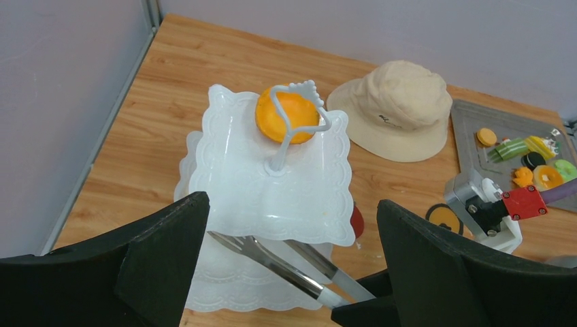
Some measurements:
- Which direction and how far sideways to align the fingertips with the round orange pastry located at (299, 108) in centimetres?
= 0.4 right
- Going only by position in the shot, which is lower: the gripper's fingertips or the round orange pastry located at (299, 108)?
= the gripper's fingertips
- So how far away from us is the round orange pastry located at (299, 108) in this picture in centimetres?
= 27.6
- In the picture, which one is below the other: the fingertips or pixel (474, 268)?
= pixel (474, 268)
